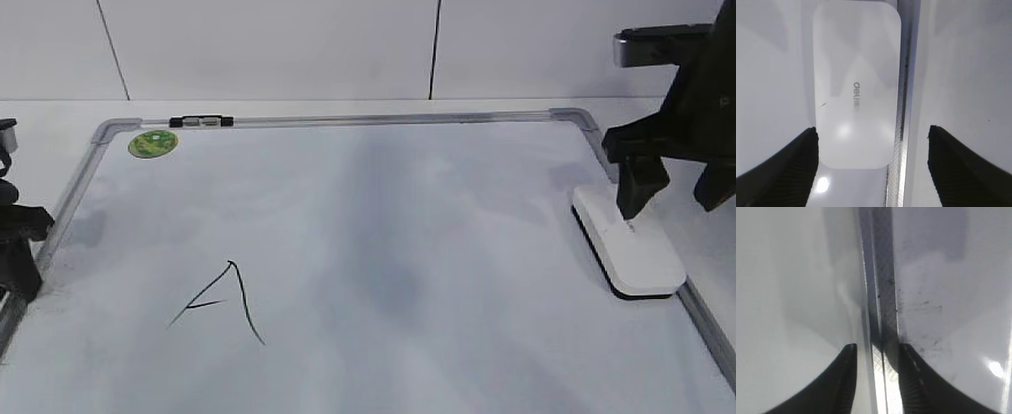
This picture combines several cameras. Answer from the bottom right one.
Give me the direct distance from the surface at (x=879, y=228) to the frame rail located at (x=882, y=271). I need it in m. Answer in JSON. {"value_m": 0.02}
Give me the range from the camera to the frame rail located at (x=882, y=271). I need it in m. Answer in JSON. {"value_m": 0.11}
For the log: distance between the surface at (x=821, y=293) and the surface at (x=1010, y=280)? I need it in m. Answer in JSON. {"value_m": 0.10}
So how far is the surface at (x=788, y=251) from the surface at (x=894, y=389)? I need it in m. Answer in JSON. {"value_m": 0.10}
